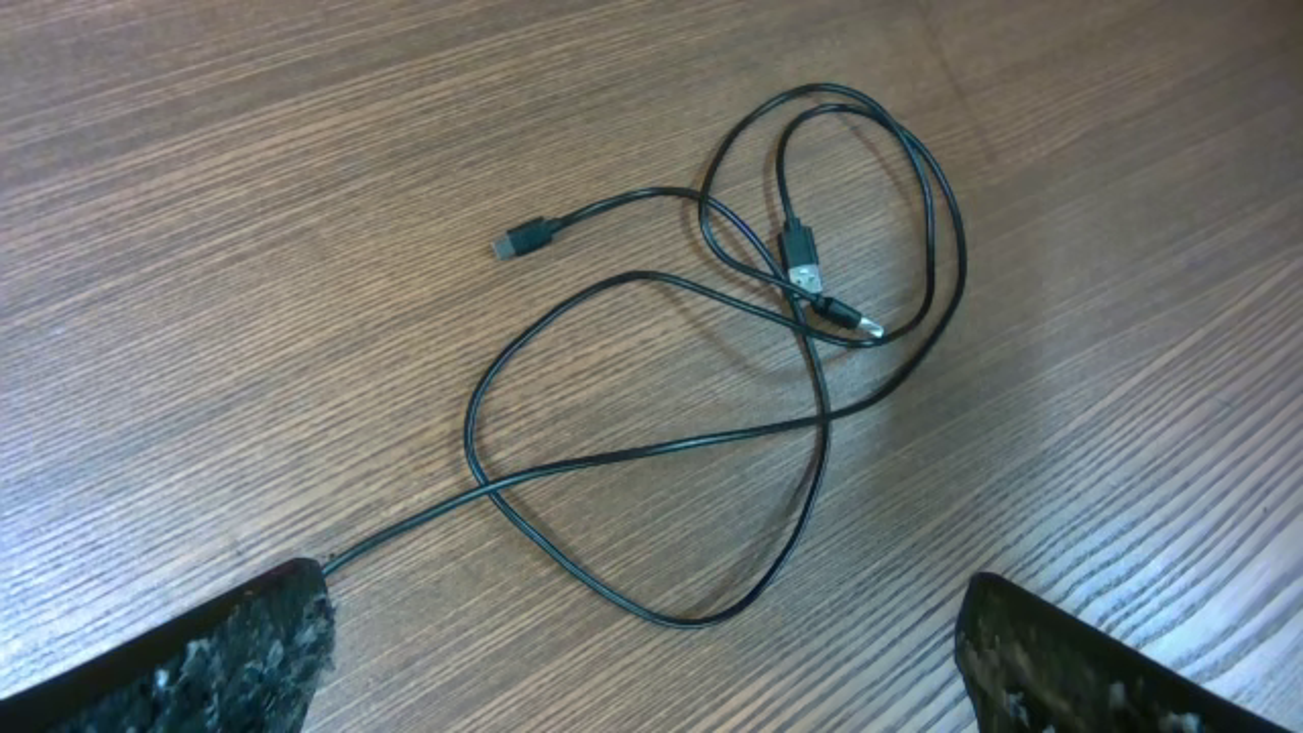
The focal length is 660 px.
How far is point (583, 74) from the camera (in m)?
0.286
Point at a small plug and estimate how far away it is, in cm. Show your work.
Location: (526, 237)
Edges: (494, 253), (555, 223)
Apparent size = √((555 - 494)² + (253 - 223)²) = 68 px
Physical size ≈ 2.6 cm
Distance = focal length × physical size / apparent size = 660 × 2.6 / 68 = 25.2 cm
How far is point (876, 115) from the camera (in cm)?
32.0
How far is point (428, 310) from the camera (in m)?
0.249
